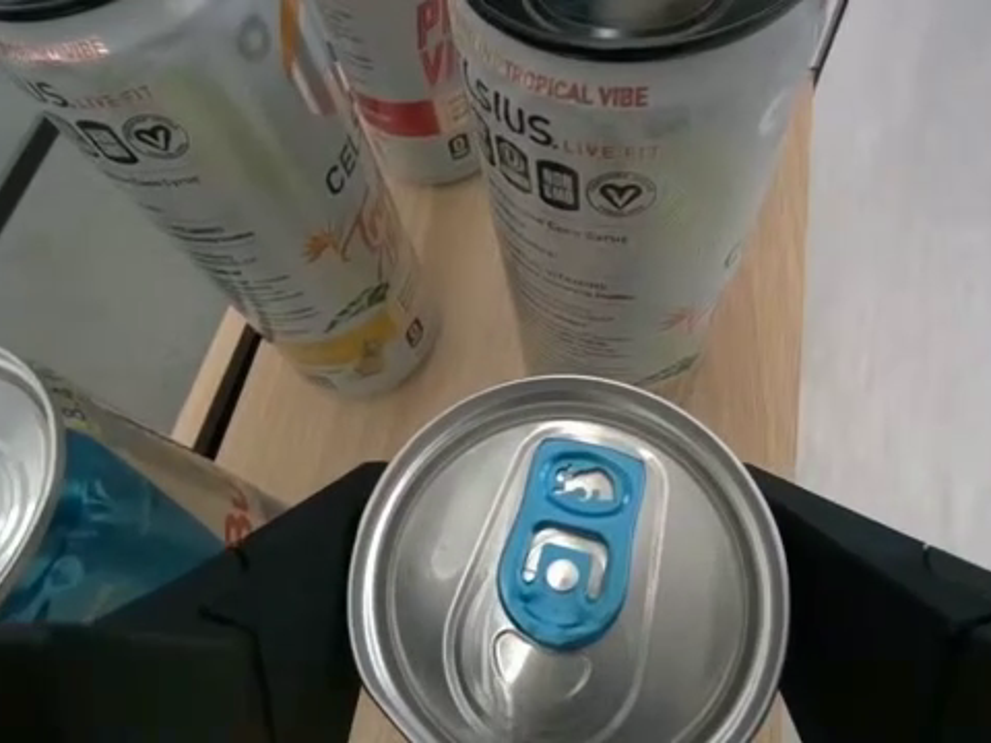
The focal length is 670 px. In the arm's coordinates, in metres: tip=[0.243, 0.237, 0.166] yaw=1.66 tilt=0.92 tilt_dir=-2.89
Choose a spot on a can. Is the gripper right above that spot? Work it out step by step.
Can: at (566, 568)
Where the gripper would land: (557, 497)
Offset right in the picture ≈ 0.003 m
Offset up in the picture ≈ -0.019 m
Picture right, in the arm's axes = (cos(yaw), sin(yaw)) = (cos(1.66), sin(1.66)) = (-0.089, 0.996)
Picture up, in the arm's axes = (-sin(yaw), cos(yaw)) = (-0.996, -0.089)
Move = offset right × picture right + offset up × picture up = 0.003 × (-0.089, 0.996) + (-0.019) × (-0.996, -0.089) = (0.019, 0.005) m
Goal = tip + move = (0.243, 0.237) + (0.019, 0.005) = (0.262, 0.242) m
Length of the move = √(0.019² + 0.005²) = 0.01965 m
Lined up (within 0.02 m)? 0.01965 < 0.02, so yes
